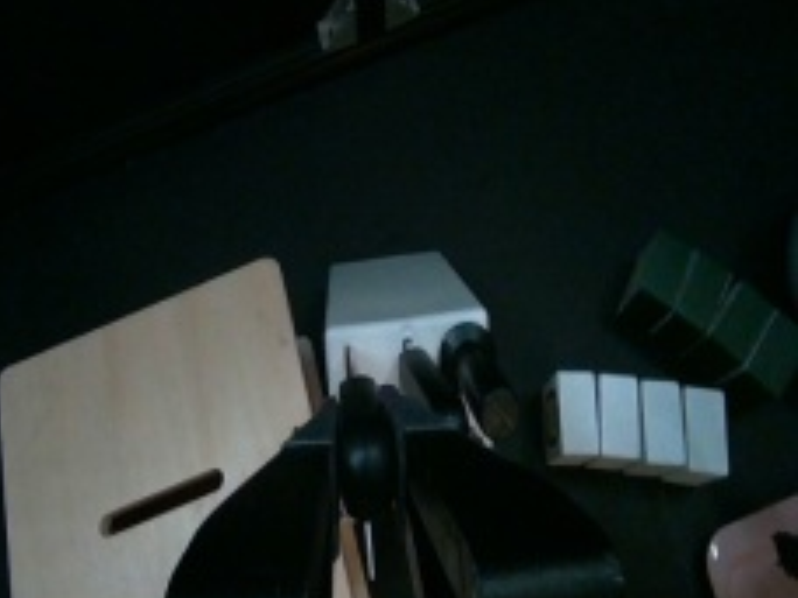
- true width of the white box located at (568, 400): 3.0 cm
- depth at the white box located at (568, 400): 31.6 cm
